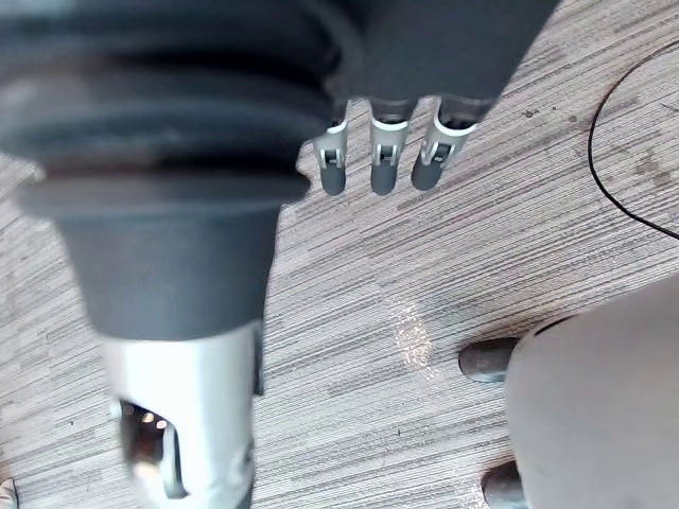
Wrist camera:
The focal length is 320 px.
Q: Which of the spot at <119, 402> and the spot at <385, 128> is at the greater distance from the camera?
A: the spot at <385, 128>
Q: How far back from the lens is the spot at <230, 437>?
A: 7.7 cm
Q: Check which of the spot at <207, 390> and the spot at <276, 417> is farther from the camera.
A: the spot at <276, 417>
Q: how far away is the spot at <607, 19> from the camera in this shot
A: 52.5 cm
Q: What's the camera's distance to the spot at <650, 158>?
A: 47.9 cm
